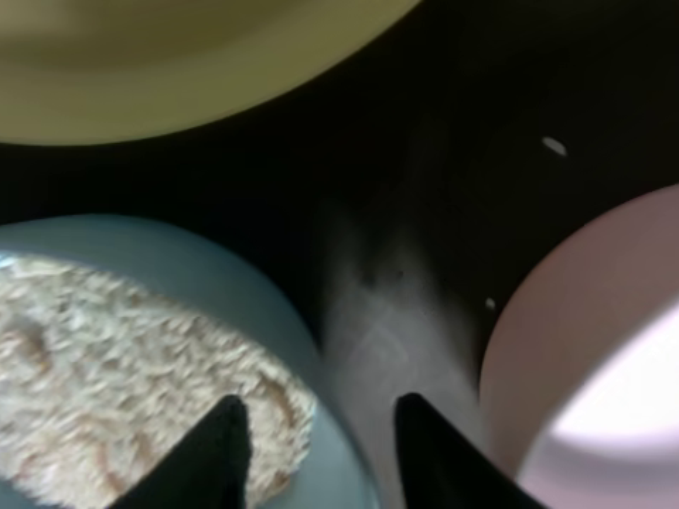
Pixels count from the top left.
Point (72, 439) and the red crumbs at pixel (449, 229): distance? red crumbs not visible
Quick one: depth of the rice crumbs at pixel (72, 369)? 10.5 cm
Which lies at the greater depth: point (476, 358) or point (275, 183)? point (476, 358)
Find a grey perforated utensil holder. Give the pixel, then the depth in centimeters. not in the image
